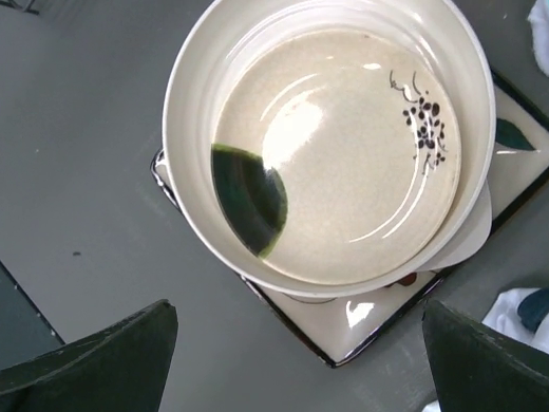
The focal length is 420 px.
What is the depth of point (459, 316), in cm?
12.2
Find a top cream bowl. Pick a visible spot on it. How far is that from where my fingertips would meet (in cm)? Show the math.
Where the fingertips would meet: pixel (298, 309), depth ≈ 14.9 cm
Top cream bowl: pixel (240, 27), depth ≈ 25.2 cm
Ahead = object depth − fingertip depth = 25.2 − 14.9 = 10.3 cm
Right of the fingertips ≈ -3.9 cm
Down from the fingertips ≈ -15.8 cm
Straight-line distance = √(ahead² + right² + down²) = √(10.3² + (-3.9)² + (-15.8)²) = 19.3 cm
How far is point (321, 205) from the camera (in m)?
0.266
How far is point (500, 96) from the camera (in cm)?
25.3
